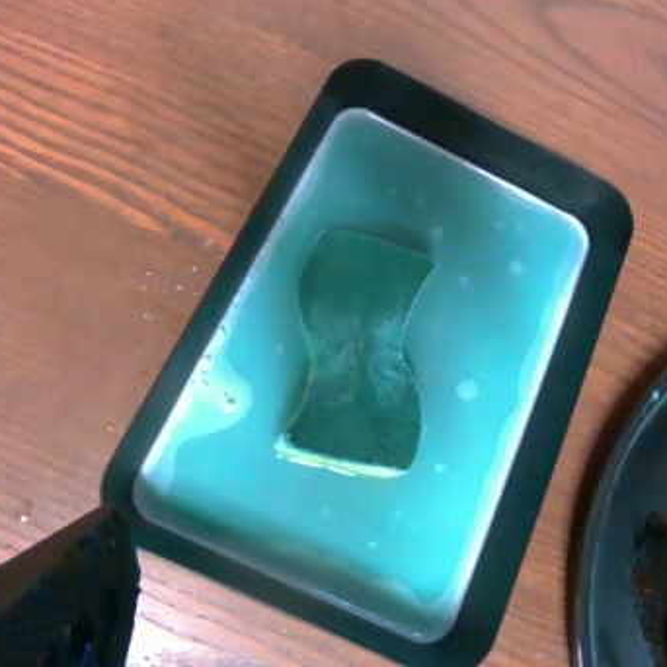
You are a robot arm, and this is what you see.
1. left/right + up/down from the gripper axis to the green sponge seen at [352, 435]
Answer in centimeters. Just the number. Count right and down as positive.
(-1.5, 10.9)
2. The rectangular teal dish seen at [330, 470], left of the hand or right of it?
left
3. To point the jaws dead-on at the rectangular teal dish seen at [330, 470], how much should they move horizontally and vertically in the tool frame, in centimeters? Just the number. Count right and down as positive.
(-2.7, 13.9)
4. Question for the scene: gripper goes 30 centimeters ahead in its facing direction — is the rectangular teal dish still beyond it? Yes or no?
no
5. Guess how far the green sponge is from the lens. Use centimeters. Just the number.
29.9
